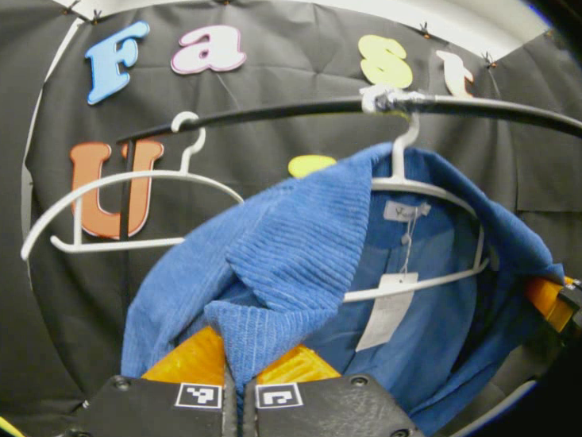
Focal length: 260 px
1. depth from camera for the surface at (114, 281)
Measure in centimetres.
approx. 55.1 centimetres
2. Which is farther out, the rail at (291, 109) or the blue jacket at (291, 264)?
the rail
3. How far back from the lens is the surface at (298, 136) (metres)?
approx. 0.581 metres
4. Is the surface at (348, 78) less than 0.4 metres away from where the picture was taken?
no
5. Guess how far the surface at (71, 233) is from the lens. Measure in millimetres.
approx. 513 millimetres
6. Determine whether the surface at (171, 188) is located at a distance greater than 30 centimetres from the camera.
yes
